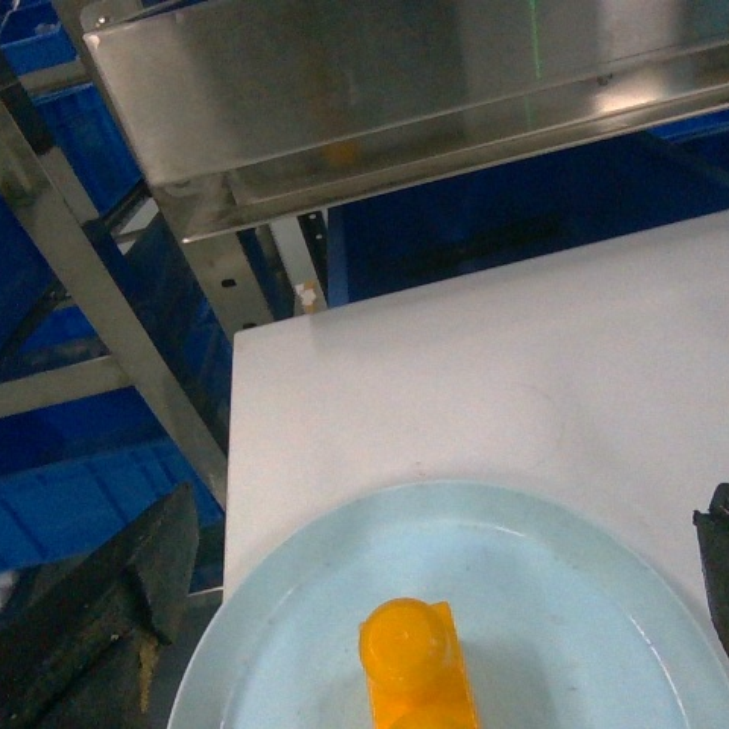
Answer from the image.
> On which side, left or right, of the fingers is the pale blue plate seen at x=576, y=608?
I'm going with right.
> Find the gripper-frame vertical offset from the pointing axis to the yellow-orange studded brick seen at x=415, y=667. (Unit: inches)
Shift 3.3 in down.
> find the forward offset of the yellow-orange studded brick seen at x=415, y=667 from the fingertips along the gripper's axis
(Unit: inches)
1.1 in from the fingertips.
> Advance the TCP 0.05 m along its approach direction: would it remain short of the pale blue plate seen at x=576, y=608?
Yes.
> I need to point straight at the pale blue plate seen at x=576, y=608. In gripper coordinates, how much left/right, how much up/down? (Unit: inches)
The gripper should go 2.4 in right and 4.6 in down.
